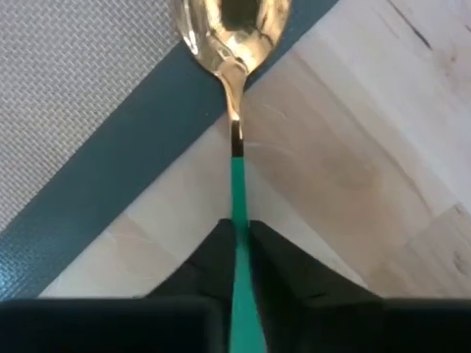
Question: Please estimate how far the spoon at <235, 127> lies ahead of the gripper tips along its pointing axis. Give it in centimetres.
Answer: 0.8 centimetres

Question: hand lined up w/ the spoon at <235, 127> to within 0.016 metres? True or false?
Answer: false

